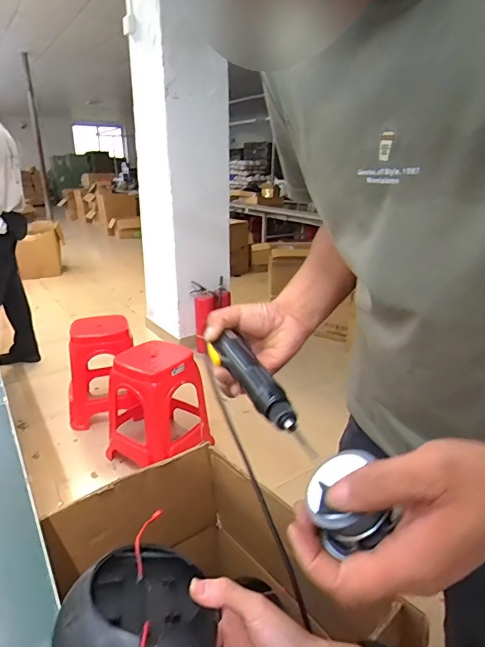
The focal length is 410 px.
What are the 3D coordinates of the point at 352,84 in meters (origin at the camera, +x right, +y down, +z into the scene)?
(0.101, -0.220, 0.379)

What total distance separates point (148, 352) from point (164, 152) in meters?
1.445

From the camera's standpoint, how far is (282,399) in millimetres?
383

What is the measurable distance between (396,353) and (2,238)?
2.403m

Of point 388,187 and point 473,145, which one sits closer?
point 473,145

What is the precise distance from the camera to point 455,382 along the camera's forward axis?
0.386 meters

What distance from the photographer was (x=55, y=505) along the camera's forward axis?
4.988 feet

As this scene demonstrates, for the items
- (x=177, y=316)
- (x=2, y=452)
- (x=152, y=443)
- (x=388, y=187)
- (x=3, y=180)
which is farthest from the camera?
(x=177, y=316)

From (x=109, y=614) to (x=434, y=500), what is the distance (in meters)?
0.266

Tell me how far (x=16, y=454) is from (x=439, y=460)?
658mm

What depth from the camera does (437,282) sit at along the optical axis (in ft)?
1.068

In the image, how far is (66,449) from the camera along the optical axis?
181.8 centimetres

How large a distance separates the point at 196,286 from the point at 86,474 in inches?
52.54

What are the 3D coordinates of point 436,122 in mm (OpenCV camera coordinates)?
(132, -137, 280)

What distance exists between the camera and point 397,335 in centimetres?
40.6

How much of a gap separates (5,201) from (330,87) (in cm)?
234.0

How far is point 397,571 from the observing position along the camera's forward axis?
216 mm

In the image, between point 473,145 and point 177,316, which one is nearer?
point 473,145

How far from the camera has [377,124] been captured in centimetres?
34.0

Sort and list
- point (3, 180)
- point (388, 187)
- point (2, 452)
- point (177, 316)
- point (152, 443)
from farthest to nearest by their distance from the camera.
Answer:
1. point (177, 316)
2. point (3, 180)
3. point (152, 443)
4. point (2, 452)
5. point (388, 187)

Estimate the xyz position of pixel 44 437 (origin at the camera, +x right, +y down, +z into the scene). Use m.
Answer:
(-0.922, 0.532, 1.915)

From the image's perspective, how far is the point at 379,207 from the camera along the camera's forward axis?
0.360m

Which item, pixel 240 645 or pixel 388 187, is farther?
pixel 240 645
